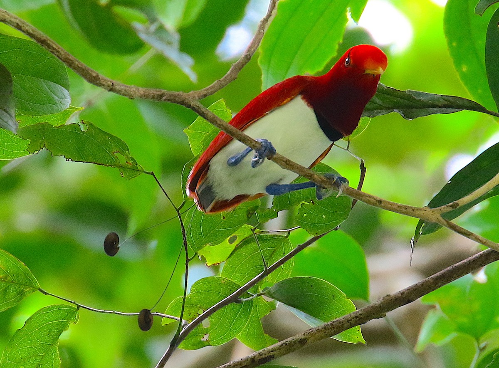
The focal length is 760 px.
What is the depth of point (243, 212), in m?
0.47
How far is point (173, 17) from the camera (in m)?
0.56
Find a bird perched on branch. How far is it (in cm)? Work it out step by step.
Position in the image: (287, 132)
Endpoints: (195, 202), (386, 55)
Apparent size = sqrt((386 - 195)**2 + (202 - 55)**2) = 241 px
Physical size ~ 15.2 cm
Distance from the camera = focal length * physical size / apparent size = 760 * 15.2 / 241 = 47.9 cm
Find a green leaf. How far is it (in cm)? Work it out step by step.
Position in the image: (82, 145)
Endpoints: (20, 128), (142, 169)
Apparent size = sqrt((142 - 20)**2 + (169 - 128)**2) = 129 px
Physical size ~ 7.3 cm
Distance from the camera = focal length * physical size / apparent size = 760 * 7.3 / 129 = 43.0 cm
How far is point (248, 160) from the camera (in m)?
0.49
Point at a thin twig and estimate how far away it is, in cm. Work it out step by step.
Position in the image: (104, 310)
Endpoints: (38, 290), (179, 319)
Apparent size = sqrt((179 - 38)**2 + (319 - 290)**2) = 144 px
Physical size ~ 8.5 cm
Distance from the camera = focal length * physical size / apparent size = 760 * 8.5 / 144 = 44.9 cm
